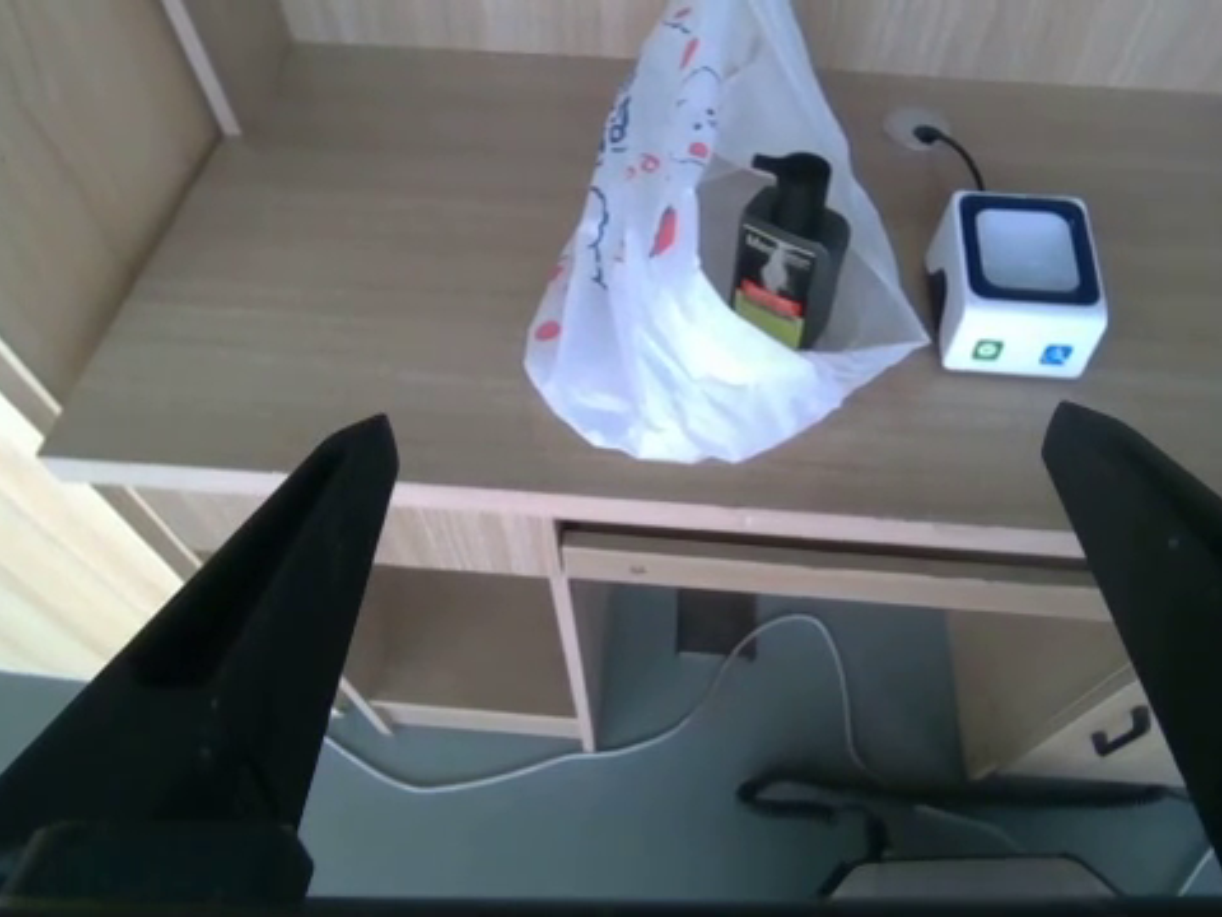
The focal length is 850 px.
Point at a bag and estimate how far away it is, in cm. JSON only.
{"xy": [675, 385], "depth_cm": 47.3}
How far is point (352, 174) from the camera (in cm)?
68.2
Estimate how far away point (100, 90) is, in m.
0.579
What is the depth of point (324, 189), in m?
0.671
